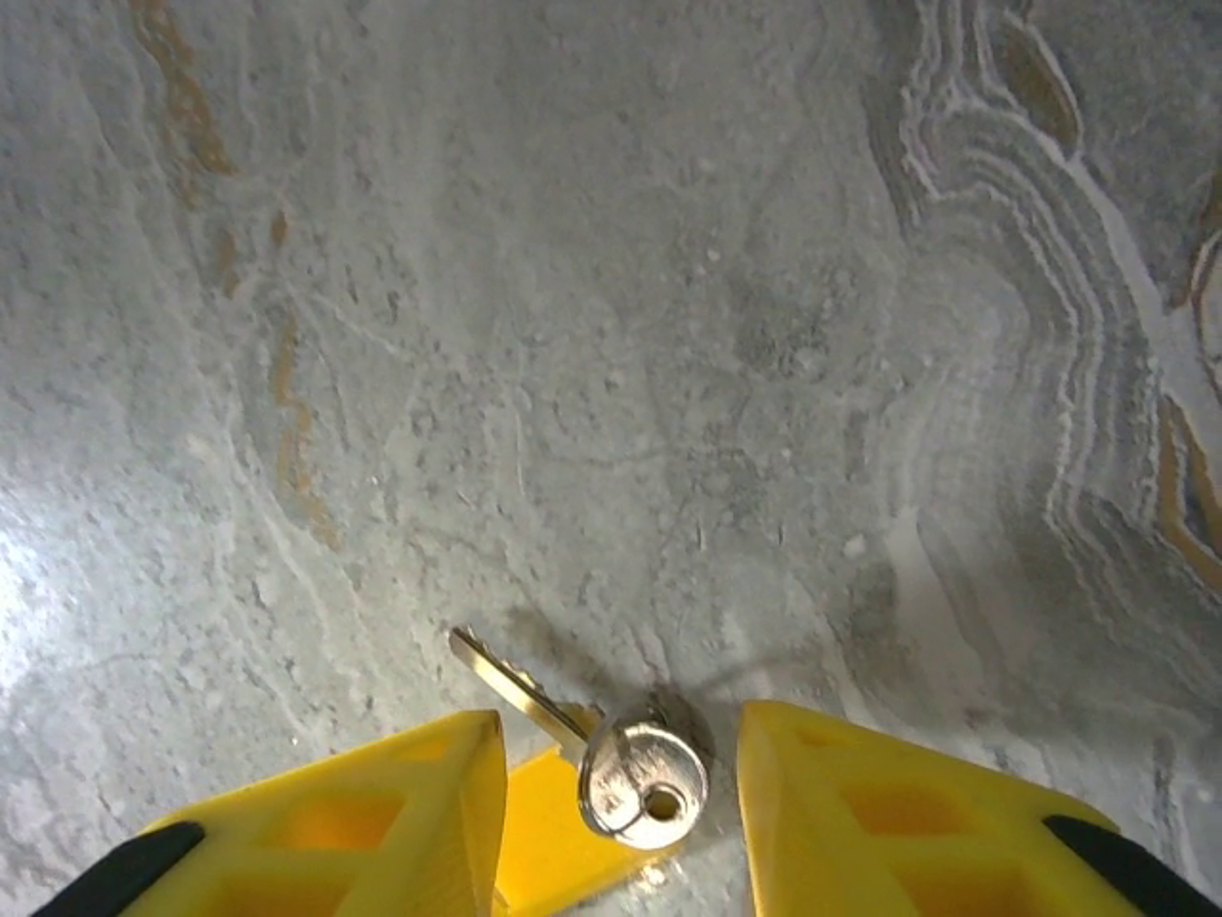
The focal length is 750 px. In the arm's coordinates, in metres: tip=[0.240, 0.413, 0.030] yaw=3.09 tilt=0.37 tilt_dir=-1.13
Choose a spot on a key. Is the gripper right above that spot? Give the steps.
Key: at (640, 782)
Where the gripper would land: (633, 709)
Offset right in the picture ≈ 0.002 m
Offset up in the picture ≈ -0.010 m
Picture right, in the arm's axes = (cos(yaw), sin(yaw)) = (cos(3.09), sin(3.09)) = (-0.999, 0.052)
Picture up, in the arm's axes = (-sin(yaw), cos(yaw)) = (-0.052, -0.999)
Move = offset right * picture right + offset up * picture up = 0.002 * (-0.999, 0.052) + (-0.010) * (-0.052, -0.999) = (-0.001, 0.010) m
New position = tip + move = (0.240, 0.413) + (-0.001, 0.010) = (0.239, 0.423) m
Length of the move = sqrt((-0.001)^2 + 0.010^2) = 0.010 m
Lined up (within 0.02 m)? 0.010 < 0.02, so yes
